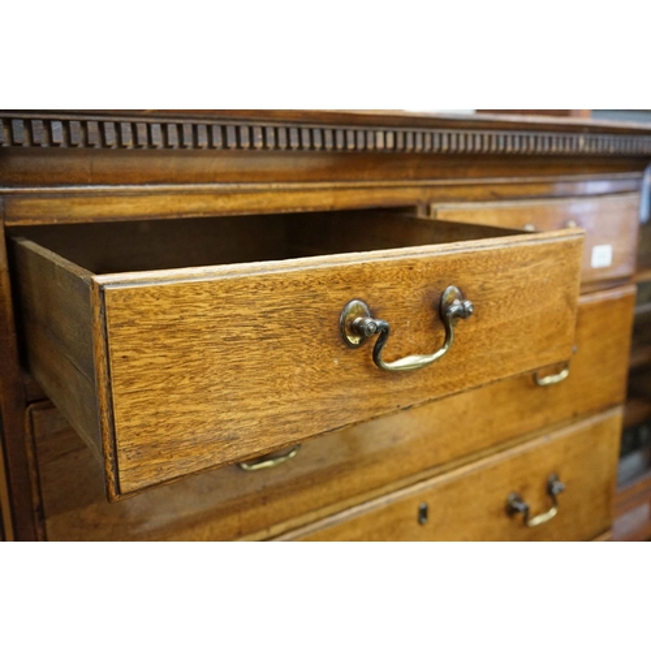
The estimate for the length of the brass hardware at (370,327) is 10.7 centimetres.
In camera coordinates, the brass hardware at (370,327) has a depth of 89.4 centimetres.
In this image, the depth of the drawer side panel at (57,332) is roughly 89.6 centimetres.
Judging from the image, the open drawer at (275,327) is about 46.0 centimetres long.
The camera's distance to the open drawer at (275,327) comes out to 86.9 centimetres.
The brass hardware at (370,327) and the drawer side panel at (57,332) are 25.8 centimetres apart.
